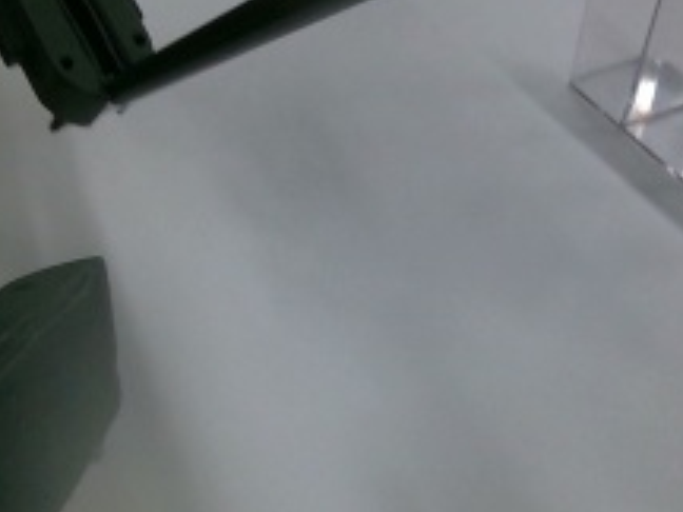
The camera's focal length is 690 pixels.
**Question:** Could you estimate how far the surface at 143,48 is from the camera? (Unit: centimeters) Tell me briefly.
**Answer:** It's roughly 16.9 centimeters from the lens.

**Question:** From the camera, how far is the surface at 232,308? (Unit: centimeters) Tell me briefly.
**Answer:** Looks like 24.8 centimeters.

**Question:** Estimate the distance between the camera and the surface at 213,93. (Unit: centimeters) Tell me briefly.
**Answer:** Somewhere near 33.6 centimeters.

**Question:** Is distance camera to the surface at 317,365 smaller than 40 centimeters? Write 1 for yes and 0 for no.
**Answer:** 1

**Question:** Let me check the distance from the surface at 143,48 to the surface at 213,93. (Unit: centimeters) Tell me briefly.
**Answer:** 17.0 centimeters

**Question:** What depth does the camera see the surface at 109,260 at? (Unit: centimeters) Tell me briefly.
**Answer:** The surface at 109,260 sits about 26.6 centimeters away.

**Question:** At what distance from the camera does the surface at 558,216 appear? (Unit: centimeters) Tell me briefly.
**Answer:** I'd say 27.0 centimeters.

